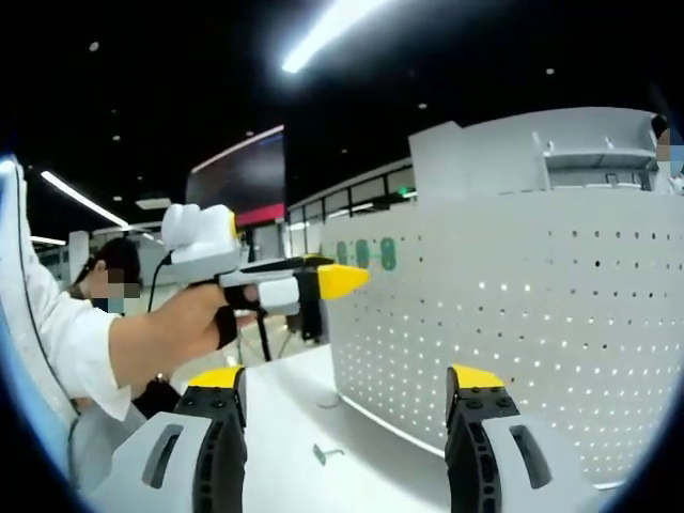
is the camera less than 300 millimeters away from point 352,409
(Y/N)
N.

is the camera less than 87 millimeters away from point 231,275
(Y/N)
N.

is the camera less than 30 millimeters away from point 479,406
(Y/N)
N.

is the camera less than 1200 millimeters away from point 452,123
(Y/N)
N.

is the camera less than 800 millimeters away from point 348,383
(Y/N)
Y.

is the camera less than 3000 millimeters away from point 156,253
(Y/N)
N.

Estimate depth: point 509,176. (Unit: mm) Leave out the unit.
1935

Could you tell me how far apart point 348,383 and point 352,409 really are in mm? Leave out the unit.
62

